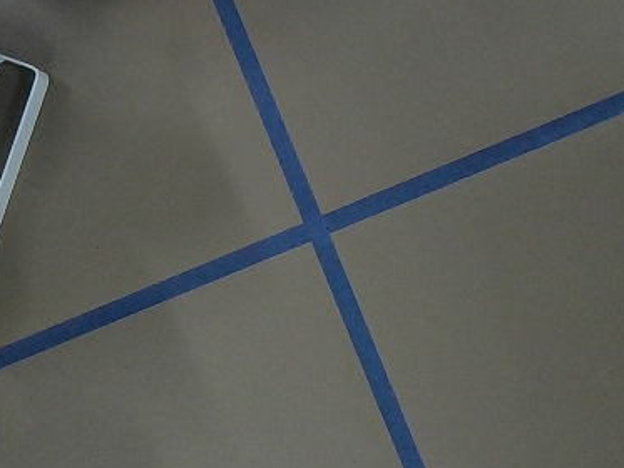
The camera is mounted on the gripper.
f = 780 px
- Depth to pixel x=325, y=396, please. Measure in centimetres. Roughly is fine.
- 38 cm
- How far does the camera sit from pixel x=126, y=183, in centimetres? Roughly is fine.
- 39 cm
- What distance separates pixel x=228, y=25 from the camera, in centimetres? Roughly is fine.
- 39 cm
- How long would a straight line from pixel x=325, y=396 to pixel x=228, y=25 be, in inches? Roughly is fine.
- 8 in
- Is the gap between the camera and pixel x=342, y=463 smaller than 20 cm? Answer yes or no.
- no
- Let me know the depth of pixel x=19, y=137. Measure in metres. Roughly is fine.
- 0.39 m
